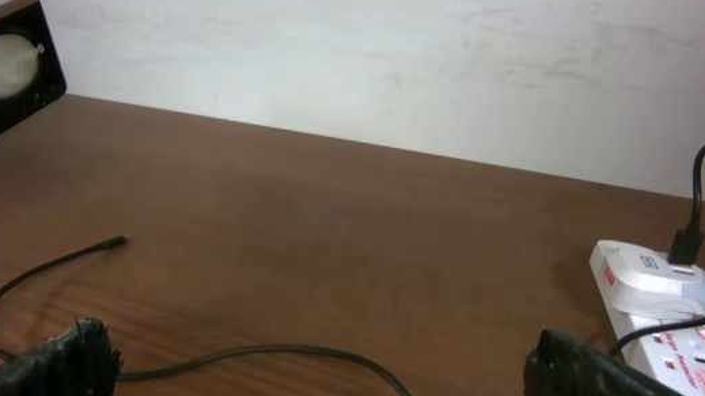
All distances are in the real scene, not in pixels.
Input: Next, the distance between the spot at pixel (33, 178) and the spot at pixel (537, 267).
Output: 54.1 cm.
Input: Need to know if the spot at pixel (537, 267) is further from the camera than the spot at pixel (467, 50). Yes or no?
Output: No.
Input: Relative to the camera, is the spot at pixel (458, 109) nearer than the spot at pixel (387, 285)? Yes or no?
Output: No.
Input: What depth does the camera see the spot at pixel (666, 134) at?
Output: 55.2 cm.
